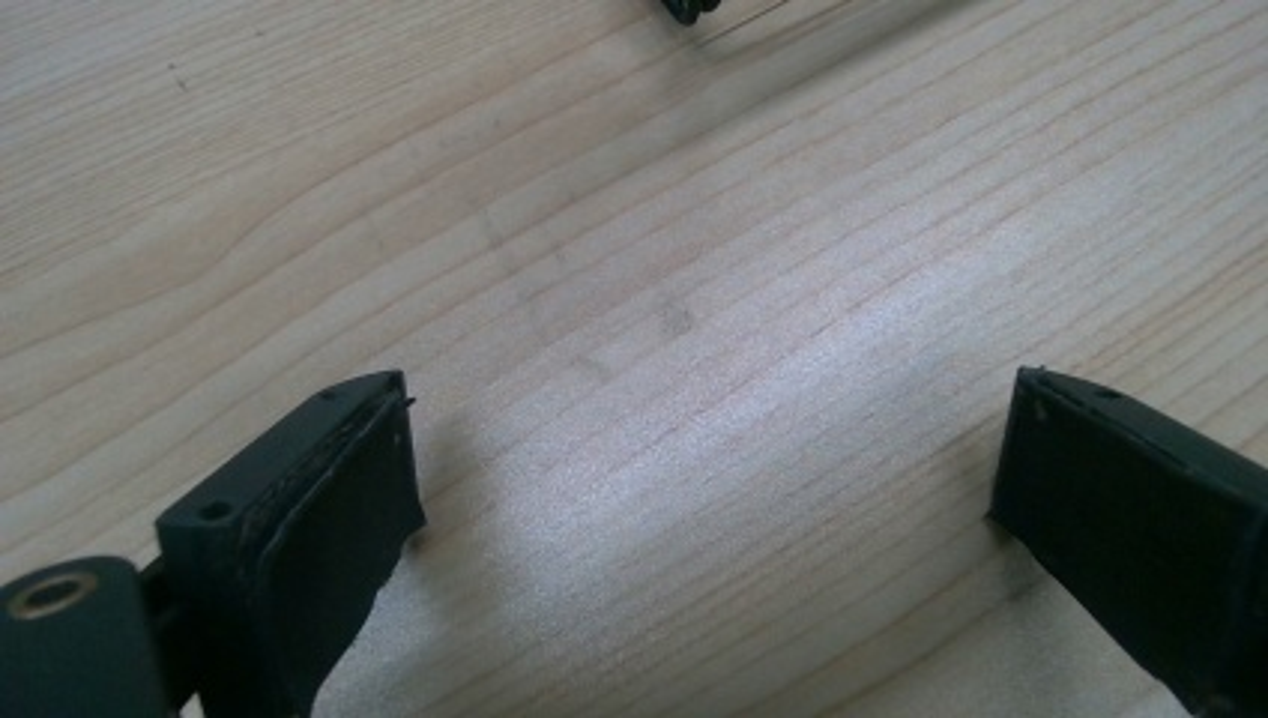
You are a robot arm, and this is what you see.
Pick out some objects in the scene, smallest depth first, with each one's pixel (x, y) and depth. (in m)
1. black plastic object: [267, 569]; 0.067 m
2. black plastic object: [1158, 528]; 0.074 m

